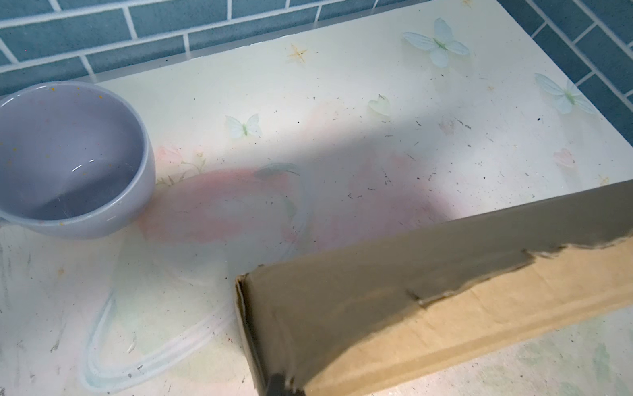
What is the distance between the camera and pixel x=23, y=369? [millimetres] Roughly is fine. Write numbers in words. One hundred seventy-eight millimetres
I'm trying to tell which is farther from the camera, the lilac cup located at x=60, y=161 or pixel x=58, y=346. The lilac cup located at x=60, y=161
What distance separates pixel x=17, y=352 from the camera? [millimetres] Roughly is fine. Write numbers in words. One hundred eighty-one millimetres
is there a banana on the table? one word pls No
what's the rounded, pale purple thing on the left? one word Cup
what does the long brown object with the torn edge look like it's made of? It looks like it's made of cardboard.
